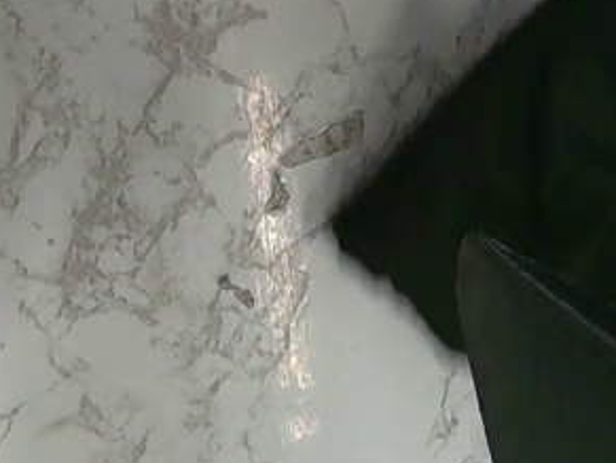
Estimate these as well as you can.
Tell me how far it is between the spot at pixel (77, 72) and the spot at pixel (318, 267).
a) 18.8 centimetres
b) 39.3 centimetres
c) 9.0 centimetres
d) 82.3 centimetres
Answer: c)
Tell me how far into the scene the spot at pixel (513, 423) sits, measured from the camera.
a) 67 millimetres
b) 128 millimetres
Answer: b)
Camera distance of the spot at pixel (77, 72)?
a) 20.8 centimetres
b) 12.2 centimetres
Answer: a)
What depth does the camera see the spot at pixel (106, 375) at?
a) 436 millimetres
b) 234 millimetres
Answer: b)
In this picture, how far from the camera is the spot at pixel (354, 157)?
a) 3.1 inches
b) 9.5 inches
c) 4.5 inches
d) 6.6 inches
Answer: b)
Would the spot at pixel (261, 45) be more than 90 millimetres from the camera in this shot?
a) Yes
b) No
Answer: a)
